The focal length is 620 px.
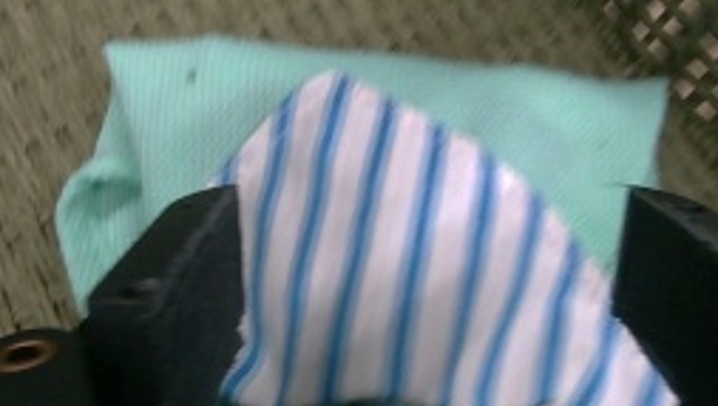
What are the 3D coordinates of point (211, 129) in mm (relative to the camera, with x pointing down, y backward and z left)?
(-21, -176, 42)

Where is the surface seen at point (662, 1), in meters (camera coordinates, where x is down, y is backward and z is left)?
(-0.060, -0.179, -0.090)

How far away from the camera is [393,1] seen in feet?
0.703

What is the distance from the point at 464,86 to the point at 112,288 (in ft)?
0.446

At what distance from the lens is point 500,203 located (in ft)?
0.486

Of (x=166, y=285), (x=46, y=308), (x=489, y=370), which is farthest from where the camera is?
(x=46, y=308)

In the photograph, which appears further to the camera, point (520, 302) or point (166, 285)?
point (520, 302)

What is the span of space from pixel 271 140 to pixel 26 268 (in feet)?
0.292

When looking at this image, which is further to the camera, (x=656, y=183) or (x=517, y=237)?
(x=656, y=183)

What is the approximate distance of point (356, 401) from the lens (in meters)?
0.148

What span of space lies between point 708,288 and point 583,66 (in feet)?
0.473

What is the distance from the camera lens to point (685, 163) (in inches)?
7.63

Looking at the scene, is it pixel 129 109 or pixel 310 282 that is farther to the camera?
pixel 129 109

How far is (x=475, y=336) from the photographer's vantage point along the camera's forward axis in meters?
0.144

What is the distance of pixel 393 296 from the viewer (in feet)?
0.478

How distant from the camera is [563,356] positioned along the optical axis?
0.464 feet

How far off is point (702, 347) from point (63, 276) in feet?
0.557

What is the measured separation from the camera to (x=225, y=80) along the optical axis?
0.588 feet

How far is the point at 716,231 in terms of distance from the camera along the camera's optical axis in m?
0.080

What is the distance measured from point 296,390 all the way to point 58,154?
0.367 ft

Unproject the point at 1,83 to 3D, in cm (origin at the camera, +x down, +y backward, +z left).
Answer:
(-3.9, -20.5, 11.8)

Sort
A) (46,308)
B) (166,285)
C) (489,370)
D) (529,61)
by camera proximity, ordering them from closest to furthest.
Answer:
(166,285)
(489,370)
(46,308)
(529,61)
